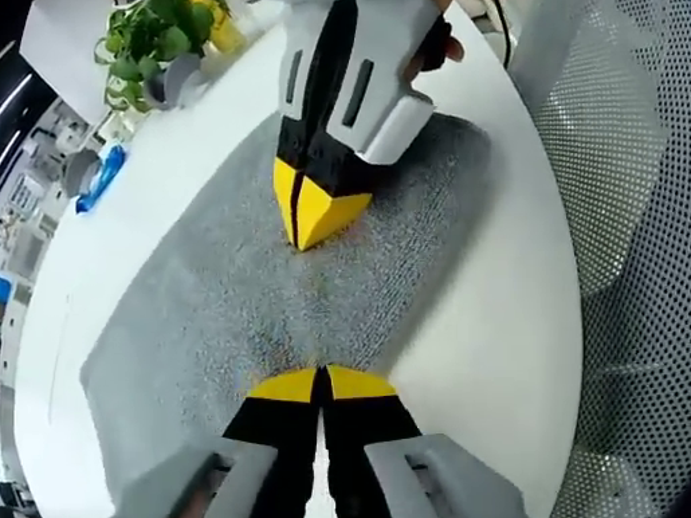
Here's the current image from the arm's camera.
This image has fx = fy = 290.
Depth reading at pixel 417,141 (cm)? Tell me briefly.
Answer: 16.7 cm from the camera.
How far is the grey towel seen at 235,302 to the potted plant seen at 154,31 (cm)? Tell me briefly.
Answer: Close to 55.8 cm.
Pixel 395,302 is how far from the camera (cm)? Tell me briefly.
Answer: Somewhere near 12.8 cm.
How far do you reckon pixel 538,352 is from pixel 102,231 (cm)? Tell me briefly.
Answer: Estimated: 51.7 cm.
